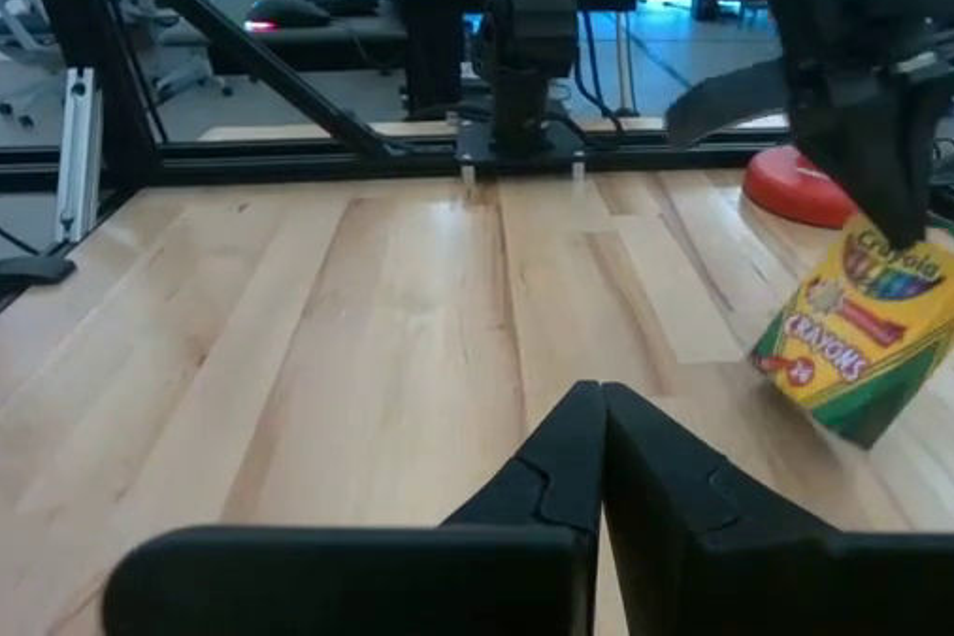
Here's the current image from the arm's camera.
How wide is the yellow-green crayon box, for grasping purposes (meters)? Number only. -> 0.072
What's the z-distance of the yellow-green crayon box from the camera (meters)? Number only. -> 0.284
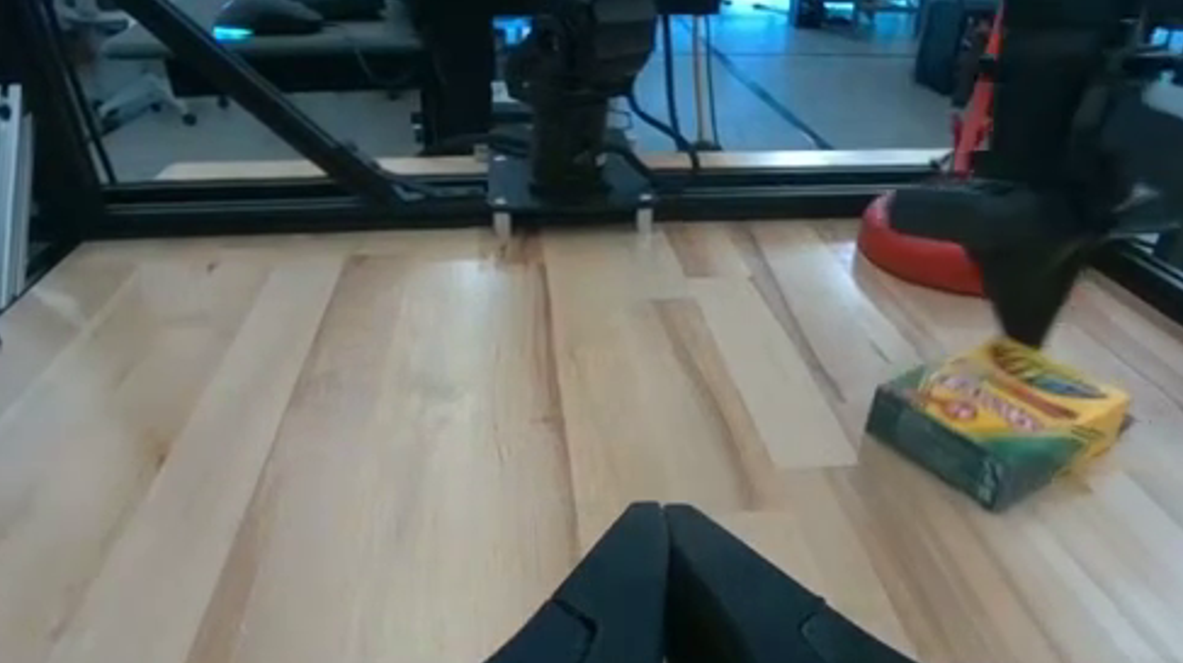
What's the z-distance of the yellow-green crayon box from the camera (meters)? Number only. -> 0.345
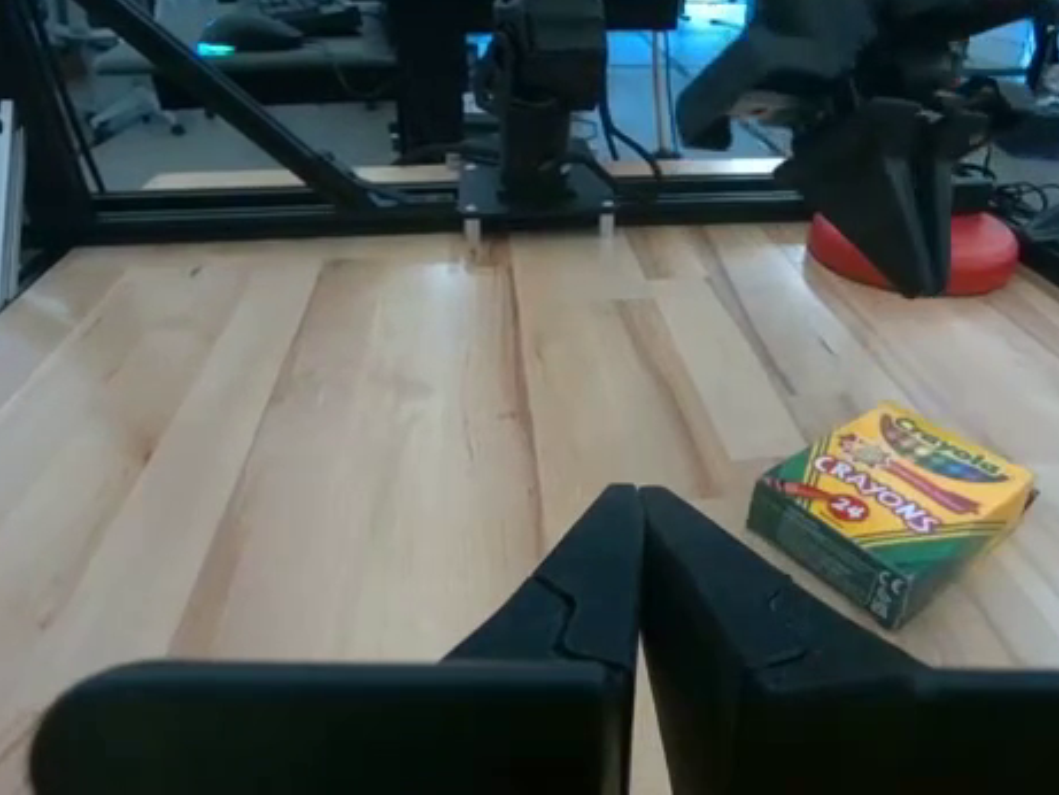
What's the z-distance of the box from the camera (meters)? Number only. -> 0.296
